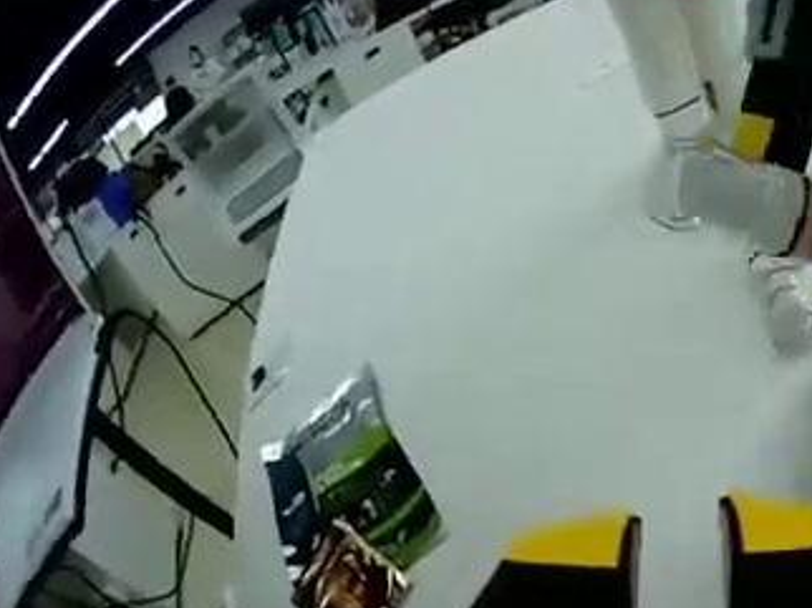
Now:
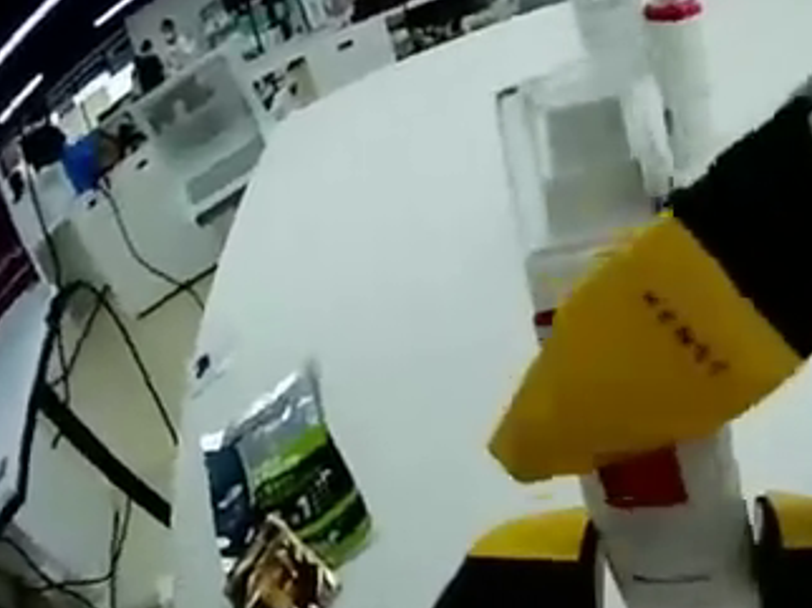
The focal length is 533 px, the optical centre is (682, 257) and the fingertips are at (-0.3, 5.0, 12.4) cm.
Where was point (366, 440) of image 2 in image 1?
[428, 440]
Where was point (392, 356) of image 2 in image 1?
[450, 352]
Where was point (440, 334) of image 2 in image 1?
[497, 326]
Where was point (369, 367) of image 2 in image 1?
[428, 363]
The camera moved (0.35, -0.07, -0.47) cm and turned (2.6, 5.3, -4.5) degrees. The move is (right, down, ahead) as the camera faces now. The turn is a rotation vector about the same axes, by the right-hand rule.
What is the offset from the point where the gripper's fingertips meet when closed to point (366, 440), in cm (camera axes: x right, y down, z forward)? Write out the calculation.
Same point in image 1: (428, 440)
Lens distortion: too large to triangulate
Depth by eye ≈ 25.1 cm
Right of the camera ≈ -17.9 cm
Down from the camera ≈ 10.3 cm
Offset = (right, down, depth) - fingertips = (-17.9, 10.3, 25.1) - (-0.3, 5.0, 12.4) = (-17.6, 5.3, 12.7) cm
Is that point where the fingertips would close? no
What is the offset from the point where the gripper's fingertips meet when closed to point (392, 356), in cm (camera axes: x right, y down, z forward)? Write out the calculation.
Same point in image 1: (450, 352)
Lens distortion: too large to triangulate
Depth by eye ≈ 30.0 cm
Right of the camera ≈ -18.5 cm
Down from the camera ≈ 6.3 cm
Offset = (right, down, depth) - fingertips = (-18.5, 6.3, 30.0) - (-0.3, 5.0, 12.4) = (-18.2, 1.3, 17.6) cm
Is that point where the fingertips would close? no
